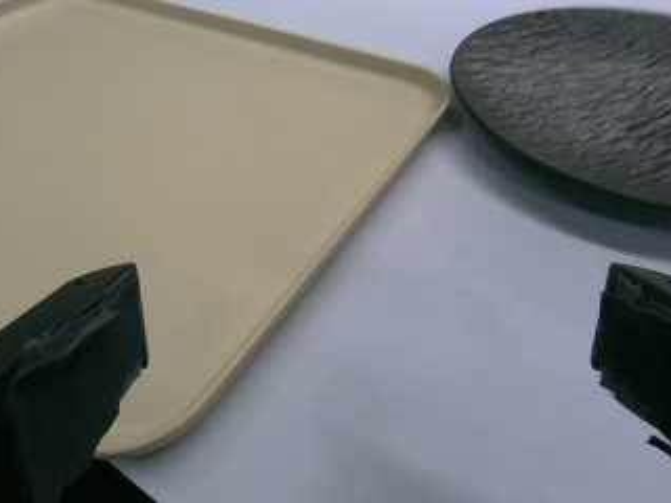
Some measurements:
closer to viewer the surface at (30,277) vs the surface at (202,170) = The surface at (30,277)
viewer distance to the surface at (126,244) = 20.6 centimeters
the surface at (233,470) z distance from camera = 14.1 centimeters
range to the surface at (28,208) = 22.3 centimeters
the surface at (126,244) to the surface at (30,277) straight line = 4.2 centimeters
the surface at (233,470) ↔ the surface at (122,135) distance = 20.4 centimeters
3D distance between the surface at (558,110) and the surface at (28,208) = 28.8 centimeters
